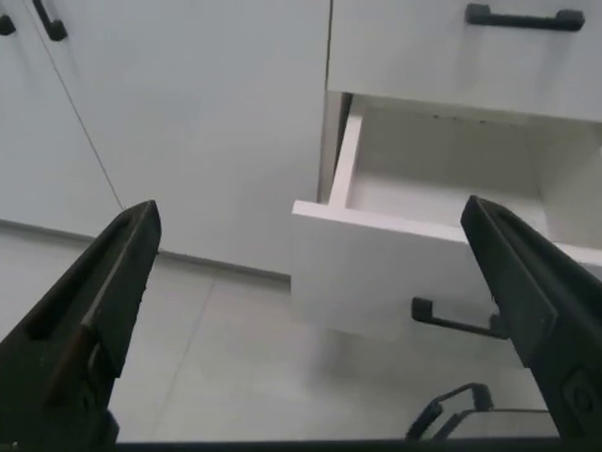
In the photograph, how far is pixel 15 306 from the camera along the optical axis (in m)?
0.882

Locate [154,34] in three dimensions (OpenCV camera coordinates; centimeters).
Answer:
(-18.1, -23.6, 50.3)

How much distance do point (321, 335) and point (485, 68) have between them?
59.6cm

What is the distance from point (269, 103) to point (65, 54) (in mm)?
285

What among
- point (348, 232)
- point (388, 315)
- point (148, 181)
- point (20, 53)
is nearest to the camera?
point (348, 232)

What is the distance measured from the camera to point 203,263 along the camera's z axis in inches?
38.13

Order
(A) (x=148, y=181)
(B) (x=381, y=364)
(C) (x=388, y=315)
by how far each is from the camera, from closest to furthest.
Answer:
(C) (x=388, y=315) → (A) (x=148, y=181) → (B) (x=381, y=364)

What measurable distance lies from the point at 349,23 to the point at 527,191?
39.9cm

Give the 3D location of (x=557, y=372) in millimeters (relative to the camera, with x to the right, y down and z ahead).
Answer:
(54, 31, 90)

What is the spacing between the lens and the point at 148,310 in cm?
89.7

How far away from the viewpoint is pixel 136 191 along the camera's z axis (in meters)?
0.733

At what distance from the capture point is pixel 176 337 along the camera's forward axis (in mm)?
861

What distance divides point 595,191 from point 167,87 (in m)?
0.551

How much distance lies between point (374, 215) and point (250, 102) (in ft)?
0.858

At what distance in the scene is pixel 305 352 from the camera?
0.852 meters

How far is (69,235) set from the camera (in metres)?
0.995

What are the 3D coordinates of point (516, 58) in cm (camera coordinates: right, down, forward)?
(22.5, -17.6, 44.9)

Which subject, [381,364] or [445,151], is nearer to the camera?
[445,151]

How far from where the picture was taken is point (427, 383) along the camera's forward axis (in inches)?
33.02

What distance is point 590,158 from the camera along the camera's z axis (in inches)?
20.82

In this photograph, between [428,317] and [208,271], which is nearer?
[428,317]

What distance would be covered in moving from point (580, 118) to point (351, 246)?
31.4cm

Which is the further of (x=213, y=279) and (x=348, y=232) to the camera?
(x=213, y=279)
